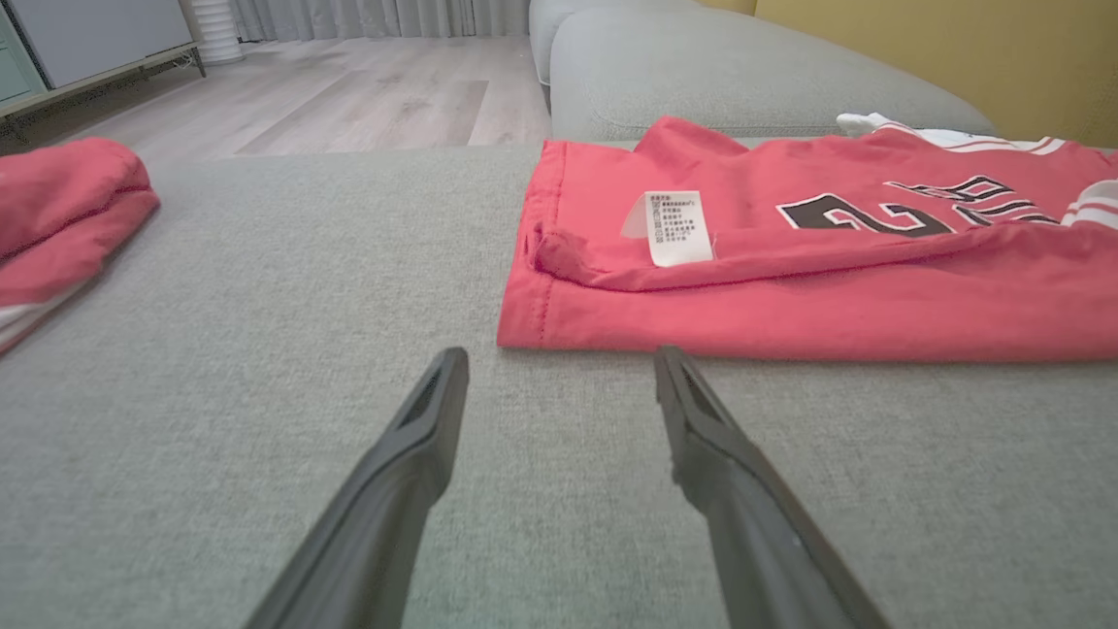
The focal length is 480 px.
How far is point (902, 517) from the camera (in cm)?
13.4
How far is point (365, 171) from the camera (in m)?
0.334
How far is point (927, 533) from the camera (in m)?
0.131
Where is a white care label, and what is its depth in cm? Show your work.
Pixel: (676, 229)
Edges: (671, 191), (682, 263)
Span in pixels = sqrt((682 - 671)**2 + (263 - 191)**2) = 73 px
Actual span ~ 3.3 cm
Depth = focal length * actual span / span in pixels = 480 * 3.3 / 73 = 21.7 cm
